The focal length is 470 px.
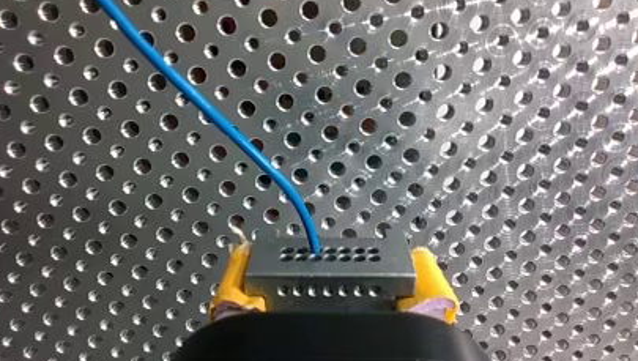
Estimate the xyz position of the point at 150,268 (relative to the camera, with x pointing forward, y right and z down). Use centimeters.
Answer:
(27.1, -9.6, 5.0)

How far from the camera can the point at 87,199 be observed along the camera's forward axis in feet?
0.84

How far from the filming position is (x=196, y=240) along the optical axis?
0.27 metres

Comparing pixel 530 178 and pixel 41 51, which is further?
pixel 530 178

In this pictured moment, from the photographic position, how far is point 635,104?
0.814ft

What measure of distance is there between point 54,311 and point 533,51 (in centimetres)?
30.0

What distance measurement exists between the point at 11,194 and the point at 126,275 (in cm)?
7.3

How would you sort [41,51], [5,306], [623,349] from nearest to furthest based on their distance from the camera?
[41,51] < [5,306] < [623,349]

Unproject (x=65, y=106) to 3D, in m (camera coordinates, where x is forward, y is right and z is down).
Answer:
(0.241, -0.127, -0.037)

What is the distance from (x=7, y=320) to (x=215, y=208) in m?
0.14

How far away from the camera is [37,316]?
279 mm

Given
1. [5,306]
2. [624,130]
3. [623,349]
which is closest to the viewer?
[624,130]

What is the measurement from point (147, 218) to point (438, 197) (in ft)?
0.53

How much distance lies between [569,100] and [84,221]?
0.27 metres

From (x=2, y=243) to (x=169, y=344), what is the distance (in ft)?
0.36

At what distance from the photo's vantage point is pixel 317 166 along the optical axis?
25.4 centimetres

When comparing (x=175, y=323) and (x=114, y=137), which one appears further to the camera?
(x=175, y=323)

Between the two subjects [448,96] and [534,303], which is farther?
[534,303]

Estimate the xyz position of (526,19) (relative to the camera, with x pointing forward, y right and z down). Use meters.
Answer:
(0.233, 0.101, -0.078)

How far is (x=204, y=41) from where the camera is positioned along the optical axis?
23.2cm

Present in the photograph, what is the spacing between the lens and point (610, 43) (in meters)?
0.24

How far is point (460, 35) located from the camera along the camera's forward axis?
0.23m

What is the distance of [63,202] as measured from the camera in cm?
25.7
